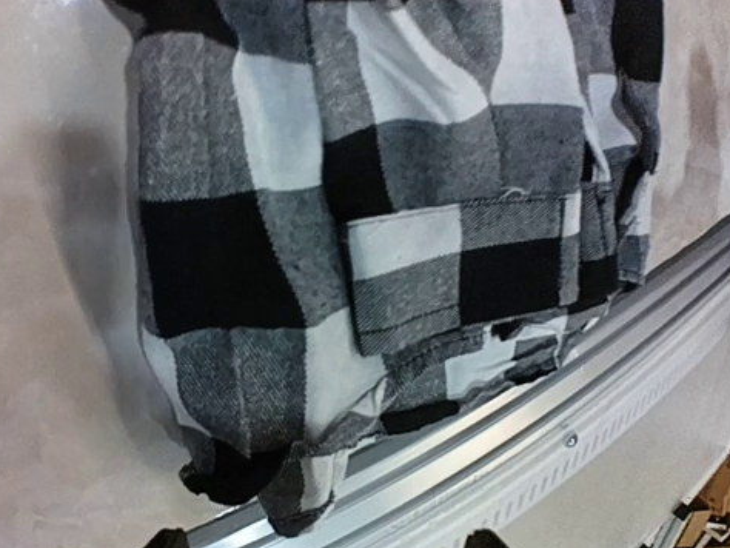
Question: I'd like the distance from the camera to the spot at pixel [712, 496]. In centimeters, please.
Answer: Approximately 308.2 cm.

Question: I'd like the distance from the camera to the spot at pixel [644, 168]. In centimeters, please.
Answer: Approximately 19.8 cm.

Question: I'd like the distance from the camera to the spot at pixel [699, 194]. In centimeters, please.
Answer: Approximately 32.0 cm.

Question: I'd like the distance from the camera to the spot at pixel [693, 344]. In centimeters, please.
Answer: Approximately 40.3 cm.

